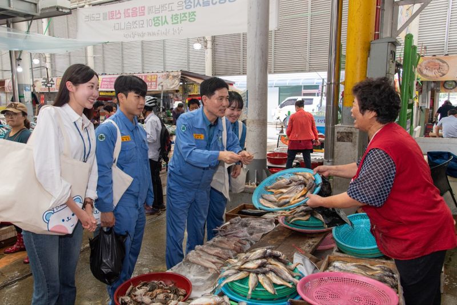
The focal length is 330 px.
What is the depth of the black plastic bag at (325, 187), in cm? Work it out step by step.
Edge pixels: (324, 176), (324, 197)
Physical span ≈ 20.6 cm
Span in the image = 197 − 176 = 21 px
Distance from the camera = focal length × physical span ÷ span in the image = 330 × 20.6 ÷ 21 = 323.7 cm
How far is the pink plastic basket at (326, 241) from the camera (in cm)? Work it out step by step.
Edge pixels: (331, 233), (316, 249)
Physical span ≈ 26.3 cm
Span in the image = √((331 − 316)² + (249 − 233)²) = 22 px
Distance from the camera = focal length × physical span ÷ span in the image = 330 × 26.3 ÷ 22 = 394.5 cm
